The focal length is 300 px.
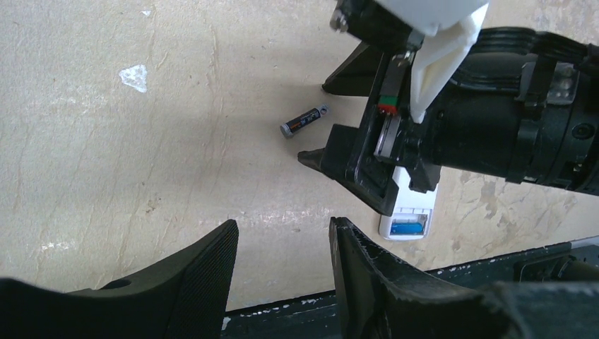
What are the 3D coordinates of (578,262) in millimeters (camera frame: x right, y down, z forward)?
(387, 128, 424)

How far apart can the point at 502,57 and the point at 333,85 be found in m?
0.122

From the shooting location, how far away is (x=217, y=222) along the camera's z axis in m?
0.234

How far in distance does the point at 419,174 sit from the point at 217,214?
0.498ft

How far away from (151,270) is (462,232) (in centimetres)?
35.1

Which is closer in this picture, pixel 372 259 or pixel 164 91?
pixel 372 259

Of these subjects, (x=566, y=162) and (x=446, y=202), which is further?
(x=446, y=202)

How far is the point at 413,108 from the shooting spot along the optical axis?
0.116m

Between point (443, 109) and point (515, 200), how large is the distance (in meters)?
0.330

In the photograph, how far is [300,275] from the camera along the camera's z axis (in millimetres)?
271

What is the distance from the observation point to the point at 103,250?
0.205m

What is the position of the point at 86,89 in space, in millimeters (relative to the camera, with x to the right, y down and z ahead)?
(-136, -52, 188)

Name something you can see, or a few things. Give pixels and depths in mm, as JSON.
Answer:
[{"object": "remote", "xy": [417, 202], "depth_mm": 290}, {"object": "blue battery", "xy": [407, 229], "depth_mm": 296}]

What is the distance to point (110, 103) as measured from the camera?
19.4cm

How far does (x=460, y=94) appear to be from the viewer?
128mm

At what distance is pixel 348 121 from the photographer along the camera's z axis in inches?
10.48

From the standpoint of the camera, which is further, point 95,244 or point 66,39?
point 95,244

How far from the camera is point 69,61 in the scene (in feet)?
0.597
